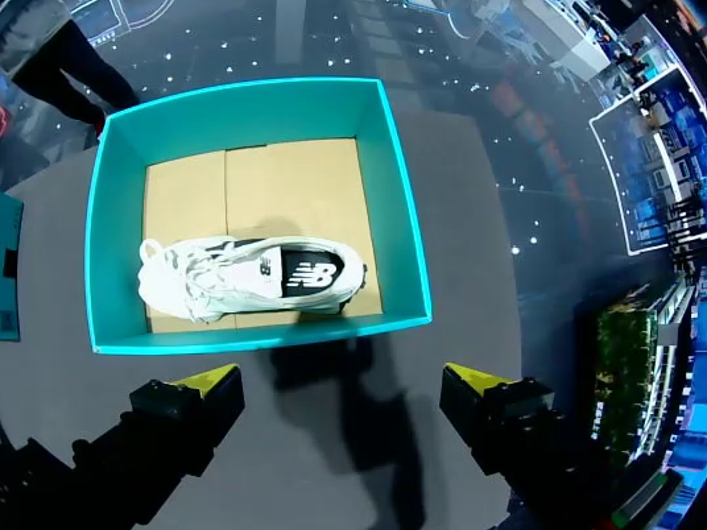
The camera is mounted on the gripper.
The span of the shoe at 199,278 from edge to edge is 0.074 metres.
